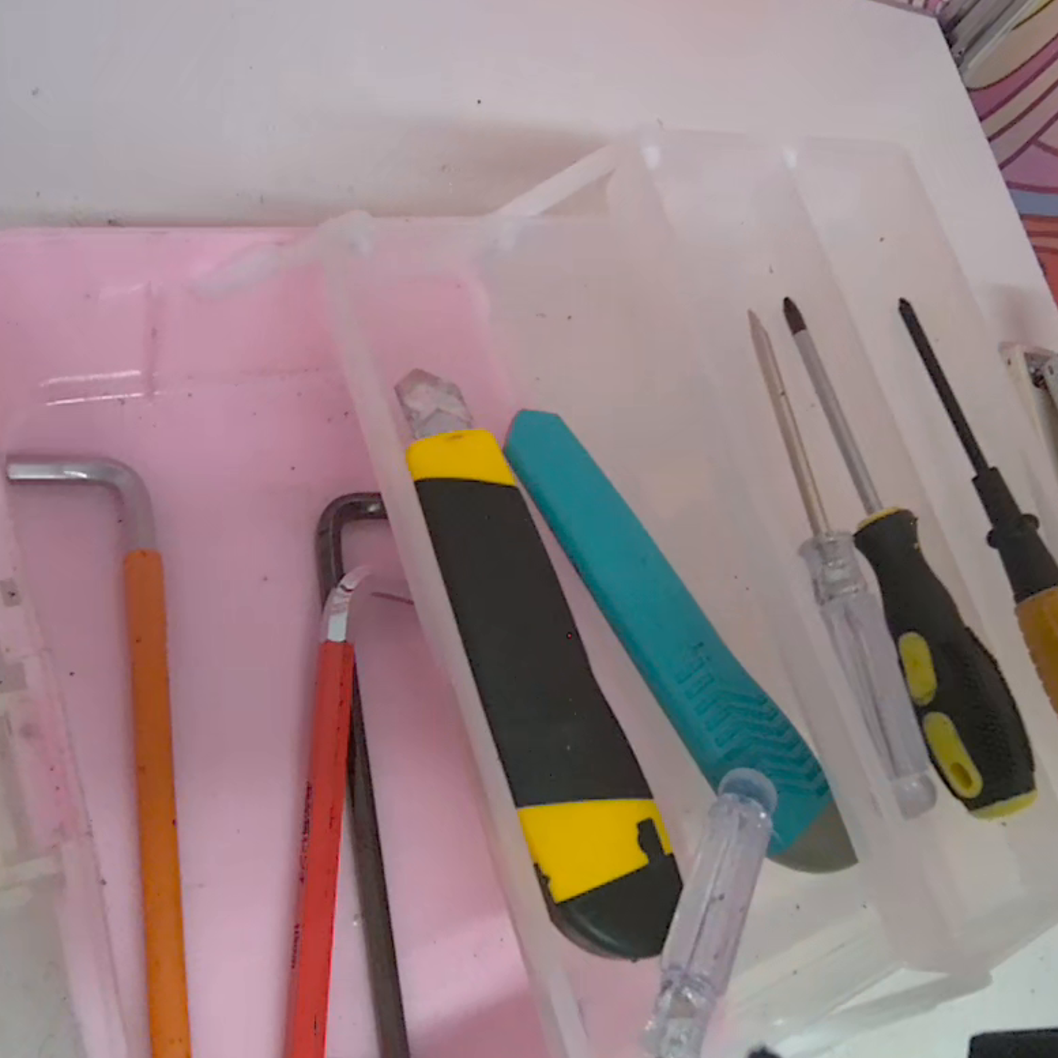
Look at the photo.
Given the location of the pink box at column 240, row 433, what camera-frame translation (left/right, up/down, forward/back) would bring the yellow-black knife at column 530, row 644 to it?
103 mm left, 66 mm up, 81 mm forward
Answer right or left: where is the teal knife at column 648, row 603 relative to the pink box at column 240, row 433 in the photo?
right
To place the pink box at column 240, row 433 at the teal knife at column 648, row 603, would a person move it down or up in the picture?
down
